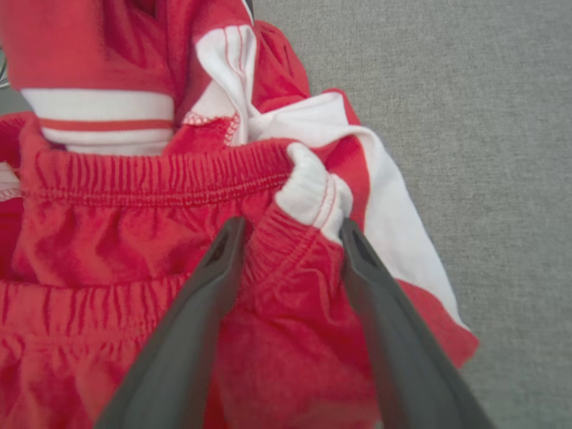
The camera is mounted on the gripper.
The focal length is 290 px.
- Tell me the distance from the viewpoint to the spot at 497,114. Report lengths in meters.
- Roughly 0.120 m from the viewpoint.
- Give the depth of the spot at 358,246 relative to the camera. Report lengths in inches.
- 3.5 in.
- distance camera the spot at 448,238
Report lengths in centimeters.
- Its depth is about 11.3 cm.
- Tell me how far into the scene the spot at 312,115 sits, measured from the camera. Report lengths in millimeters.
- 107 mm from the camera.
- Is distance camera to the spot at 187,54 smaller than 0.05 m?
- No
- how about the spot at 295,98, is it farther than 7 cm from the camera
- Yes
